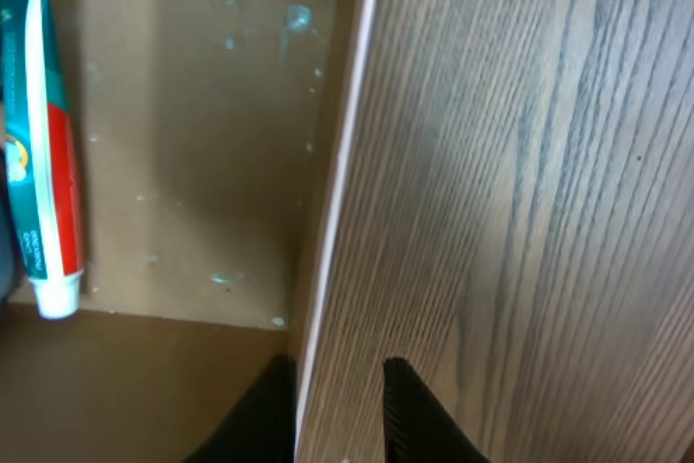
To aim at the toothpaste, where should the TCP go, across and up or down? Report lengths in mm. left: 122 and up: 9
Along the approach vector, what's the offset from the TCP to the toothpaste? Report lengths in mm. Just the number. 102
